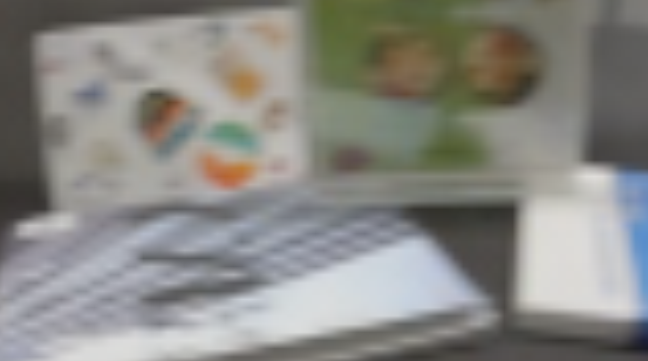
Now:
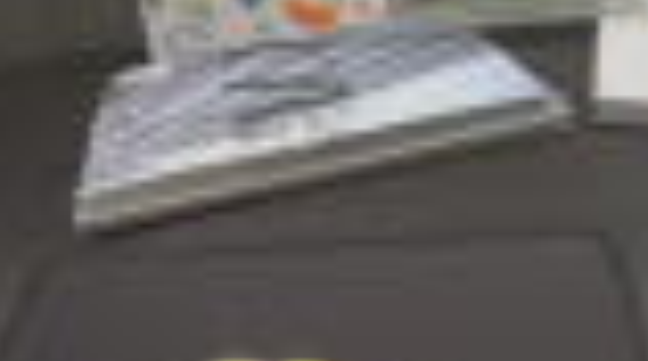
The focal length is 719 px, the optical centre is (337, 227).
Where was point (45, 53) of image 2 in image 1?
out of view
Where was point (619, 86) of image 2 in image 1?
[545, 293]
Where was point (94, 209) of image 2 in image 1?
out of view
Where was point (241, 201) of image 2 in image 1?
out of view
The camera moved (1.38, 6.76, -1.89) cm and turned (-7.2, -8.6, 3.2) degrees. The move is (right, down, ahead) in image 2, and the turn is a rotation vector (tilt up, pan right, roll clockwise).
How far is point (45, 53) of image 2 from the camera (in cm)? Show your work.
Match in image 1: out of view, so can't triangulate
Depth by eye: about 69.5 cm
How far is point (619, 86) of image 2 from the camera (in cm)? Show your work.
Match in image 1: (545, 293)
Lens distortion: too large to triangulate
Depth by eye: about 42.4 cm
